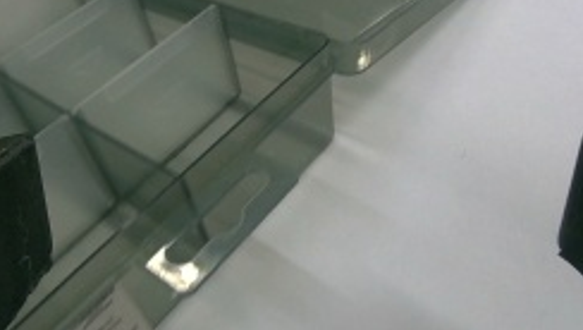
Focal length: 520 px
Looking at this photo, what's the depth of the point at [156, 316]? Tell me briefly. That's 14.0 cm.
Looking at this photo, what's the depth of the point at [53, 10]? Tell me briefly. That's 23.0 cm.
Looking at this photo, what's the depth of the point at [244, 170]? Tell me briefly. That's 13.6 cm.
Looking at this photo, what's the depth of the point at [82, 46]? Tell me briefly. That's 19.6 cm.
Looking at this photo, what's the depth of the point at [359, 324]? Tell me briefly. That's 14.0 cm.
Looking at this photo, what's the depth of the point at [431, 245]? Tell me briefly. That's 15.3 cm.
I'd like to know the distance between the point at [53, 10] and the point at [244, 170]. Tell me briefly. It comes to 15.2 cm.
Please report the distance between the lens and the point at [445, 307]. Tell me briefly. It's about 14.0 cm away.
